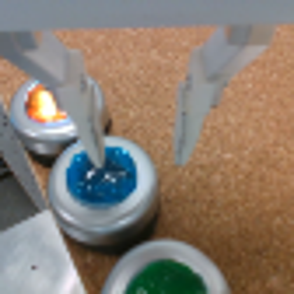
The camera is 0.230 m above the table.
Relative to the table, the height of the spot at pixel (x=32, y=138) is 0.029 m.
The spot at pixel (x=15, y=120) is 0.030 m above the table.
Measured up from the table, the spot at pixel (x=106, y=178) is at 0.047 m.
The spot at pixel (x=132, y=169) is 0.045 m above the table.
